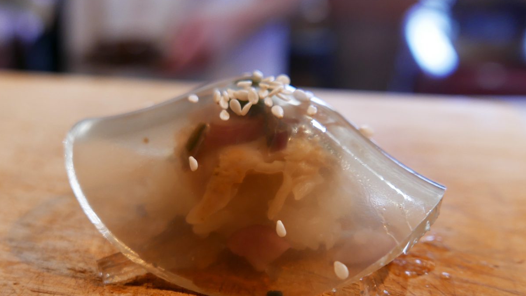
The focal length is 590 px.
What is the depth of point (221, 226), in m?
0.10
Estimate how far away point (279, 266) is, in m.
0.10
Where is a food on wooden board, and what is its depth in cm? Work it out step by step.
Position in the image: (248, 190)
Edges: (69, 165), (434, 215)
Apparent size = sqrt((434 - 69)^2 + (215 - 165)^2) = 368 px
True size ≈ 6.4 cm
Distance = focal length * true size / apparent size = 590 * 6.4 / 368 = 10.3 cm
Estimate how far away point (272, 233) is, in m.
0.10
